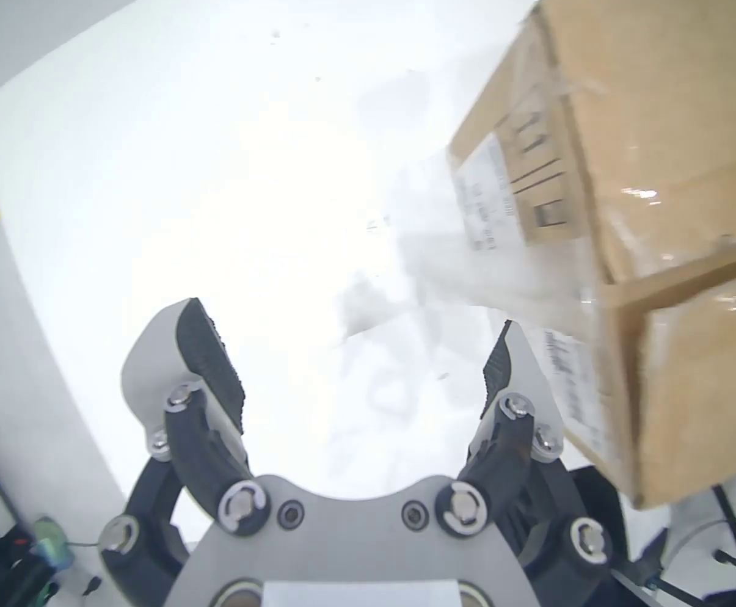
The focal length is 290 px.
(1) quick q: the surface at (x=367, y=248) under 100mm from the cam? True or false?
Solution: false
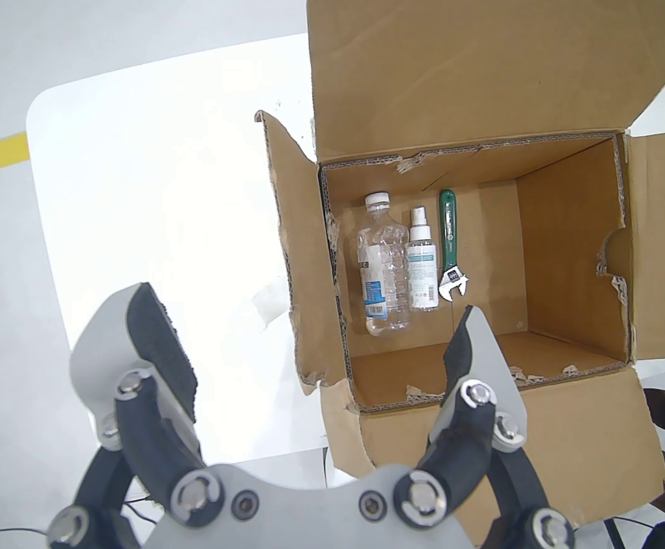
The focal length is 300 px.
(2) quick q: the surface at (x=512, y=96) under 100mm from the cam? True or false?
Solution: false
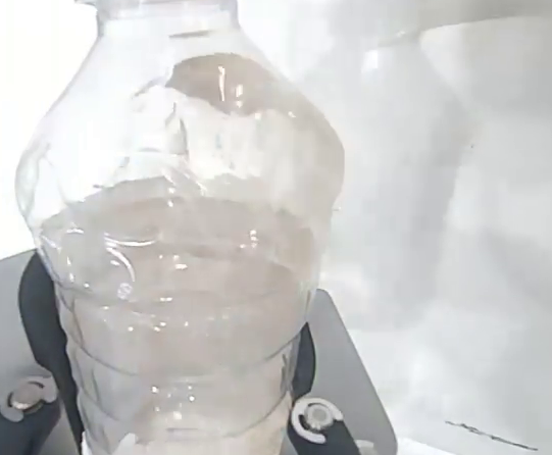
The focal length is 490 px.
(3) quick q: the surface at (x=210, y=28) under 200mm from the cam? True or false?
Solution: true
